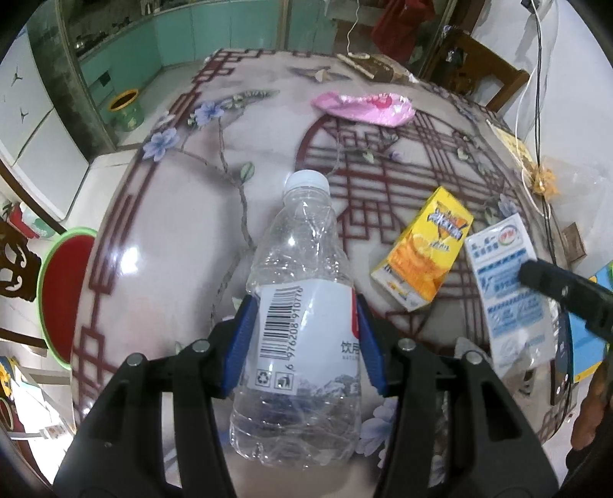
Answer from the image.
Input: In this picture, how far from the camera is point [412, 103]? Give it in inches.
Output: 15.3
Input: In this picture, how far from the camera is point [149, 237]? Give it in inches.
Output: 8.3
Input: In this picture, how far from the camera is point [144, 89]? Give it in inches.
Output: 61.7
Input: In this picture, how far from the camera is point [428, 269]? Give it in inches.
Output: 7.4
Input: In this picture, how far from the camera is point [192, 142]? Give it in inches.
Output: 10.7
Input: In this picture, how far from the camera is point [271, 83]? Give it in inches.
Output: 14.0
